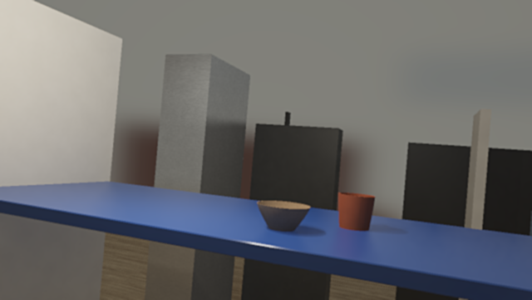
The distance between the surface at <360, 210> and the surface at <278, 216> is 215 millimeters.
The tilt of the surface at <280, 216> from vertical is 28°.
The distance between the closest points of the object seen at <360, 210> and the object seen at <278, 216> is 100 millimeters.
